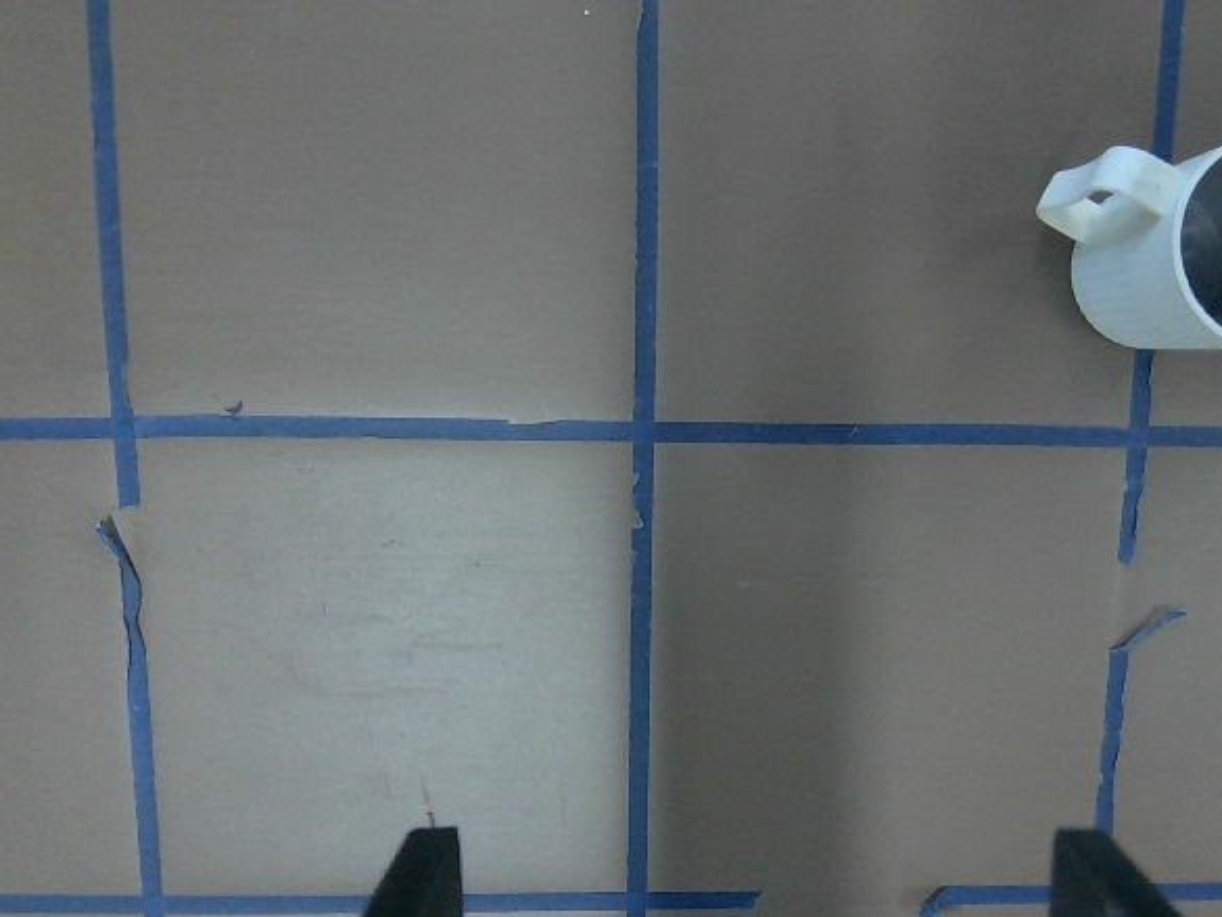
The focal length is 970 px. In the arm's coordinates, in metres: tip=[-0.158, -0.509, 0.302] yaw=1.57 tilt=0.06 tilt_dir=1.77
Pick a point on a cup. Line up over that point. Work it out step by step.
Cup: pixel (1208, 251)
Spot straight below the gripper: (668, 560)
Offset right in the image ~ 0.256 m
Offset up in the image ~ 0.140 m
Image right, in the arm's axes = (cos(yaw), sin(yaw)) = (cos(1.57), sin(1.57)) = (0.001, 1.000)
Image up, in the arm's axes = (-sin(yaw), cos(yaw)) = (-1.000, 0.001)
Move = offset right * image right + offset up * image up = 0.256 * (0.001, 1.000) + 0.140 * (-1.000, 0.001) = (-0.140, 0.256) m
New position = tip + move = (-0.158, -0.509) + (-0.140, 0.256) = (-0.298, -0.253) m
Length of the move = sqrt((-0.140)**2 + 0.256**2) = 0.292 m
Lined up already (within 0.02 m)? 0.292 >= 0.02, so no
